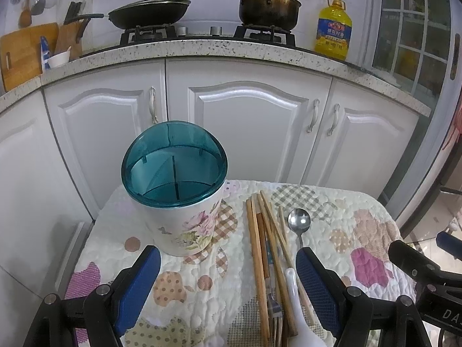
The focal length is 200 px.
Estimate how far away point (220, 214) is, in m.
0.328
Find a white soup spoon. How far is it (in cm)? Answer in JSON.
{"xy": [303, 343], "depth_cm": 18.5}
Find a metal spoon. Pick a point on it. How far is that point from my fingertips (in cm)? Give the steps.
Where the fingertips would meet: pixel (227, 252), depth: about 13.1 cm
Metal spoon: pixel (299, 223), depth: about 30.7 cm
Forward = object depth - fingertip depth = 30.7 - 13.1 = 17.6 cm
Right of the fingertips: about 11.4 cm
Down from the fingertips: about 0.3 cm
Straight-line distance = sqrt(forward^2 + right^2 + down^2) = sqrt(17.6^2 + 11.4^2 + 0.3^2) = 21.0 cm
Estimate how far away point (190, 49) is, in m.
0.369
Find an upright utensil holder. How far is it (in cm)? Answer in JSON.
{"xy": [181, 214], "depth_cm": 19.3}
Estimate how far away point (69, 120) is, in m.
0.477
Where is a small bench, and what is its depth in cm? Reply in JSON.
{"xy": [356, 214], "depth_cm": 34.5}
